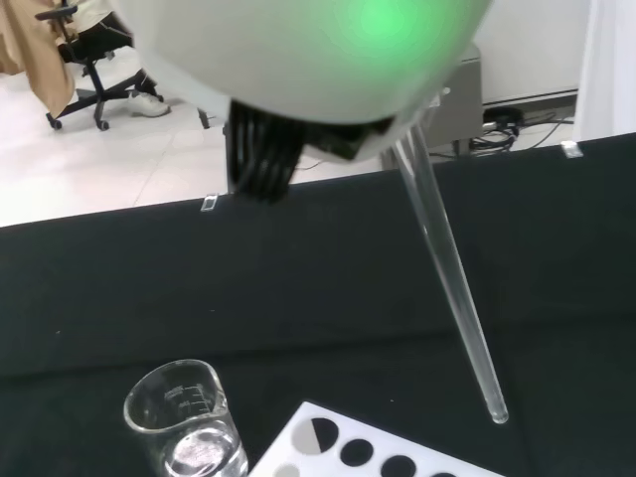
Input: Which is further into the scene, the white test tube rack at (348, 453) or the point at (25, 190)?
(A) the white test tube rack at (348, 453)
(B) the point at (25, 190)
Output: (B) the point at (25, 190)
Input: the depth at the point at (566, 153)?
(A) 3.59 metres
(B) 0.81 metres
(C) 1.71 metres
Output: (B) 0.81 metres
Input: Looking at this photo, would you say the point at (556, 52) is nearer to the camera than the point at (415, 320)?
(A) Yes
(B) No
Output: (B) No
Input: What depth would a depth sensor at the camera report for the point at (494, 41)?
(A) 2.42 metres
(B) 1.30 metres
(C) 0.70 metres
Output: (A) 2.42 metres
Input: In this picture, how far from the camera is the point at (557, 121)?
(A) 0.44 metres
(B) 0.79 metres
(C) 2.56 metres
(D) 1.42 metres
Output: (C) 2.56 metres
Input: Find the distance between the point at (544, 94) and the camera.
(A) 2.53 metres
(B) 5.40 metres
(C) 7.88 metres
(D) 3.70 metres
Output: (A) 2.53 metres
